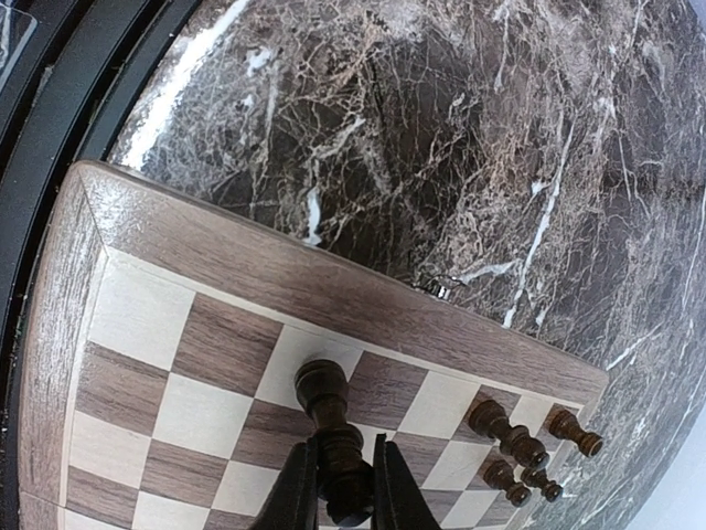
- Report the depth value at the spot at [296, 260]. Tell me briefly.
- 119 mm from the camera.
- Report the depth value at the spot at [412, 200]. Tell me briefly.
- 153 mm from the camera.
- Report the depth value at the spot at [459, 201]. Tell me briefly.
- 160 mm from the camera.
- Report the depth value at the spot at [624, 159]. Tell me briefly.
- 190 mm from the camera.
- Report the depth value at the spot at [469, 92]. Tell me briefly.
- 151 mm from the camera.
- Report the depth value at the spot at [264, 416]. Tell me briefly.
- 127 mm from the camera.
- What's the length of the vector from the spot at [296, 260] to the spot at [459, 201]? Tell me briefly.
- The distance is about 82 mm.
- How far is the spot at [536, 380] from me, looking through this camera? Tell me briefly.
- Estimated at 164 mm.
